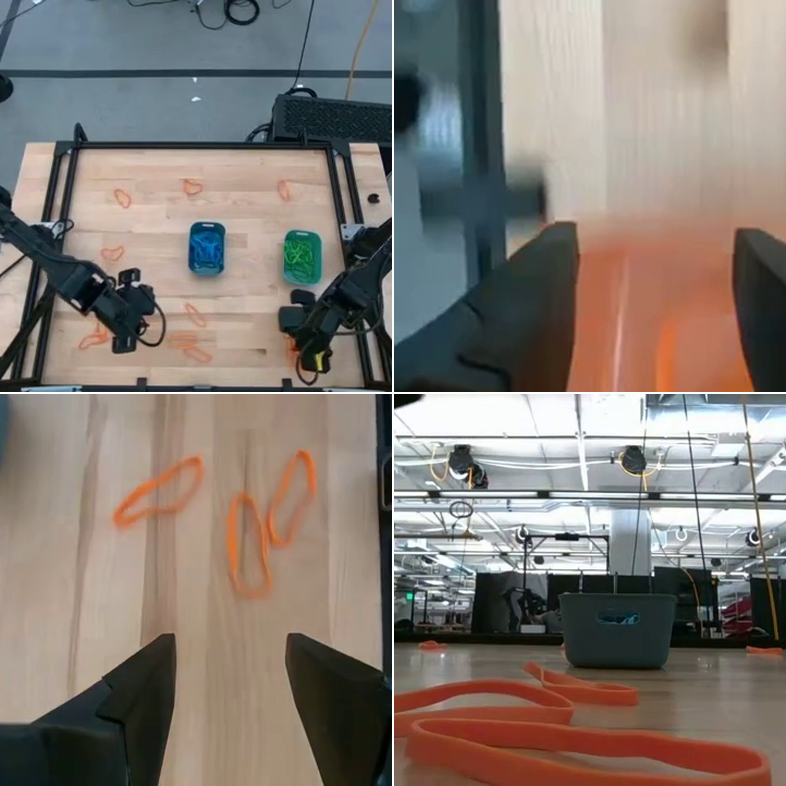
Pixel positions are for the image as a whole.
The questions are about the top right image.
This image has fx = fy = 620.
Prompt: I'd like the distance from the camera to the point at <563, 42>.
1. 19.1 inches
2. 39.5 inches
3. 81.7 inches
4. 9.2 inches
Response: 4. 9.2 inches

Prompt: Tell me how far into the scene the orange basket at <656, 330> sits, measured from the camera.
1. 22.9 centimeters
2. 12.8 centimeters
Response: 1. 22.9 centimeters

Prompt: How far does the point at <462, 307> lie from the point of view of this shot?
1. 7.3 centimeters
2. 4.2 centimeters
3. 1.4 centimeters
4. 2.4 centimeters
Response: 1. 7.3 centimeters

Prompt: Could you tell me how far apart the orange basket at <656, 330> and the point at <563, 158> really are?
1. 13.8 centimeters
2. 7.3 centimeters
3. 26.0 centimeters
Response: 2. 7.3 centimeters

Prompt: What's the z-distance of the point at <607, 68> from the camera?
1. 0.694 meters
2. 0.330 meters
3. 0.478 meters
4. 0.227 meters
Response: 4. 0.227 meters

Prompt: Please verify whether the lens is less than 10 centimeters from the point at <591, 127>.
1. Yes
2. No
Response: 2. No

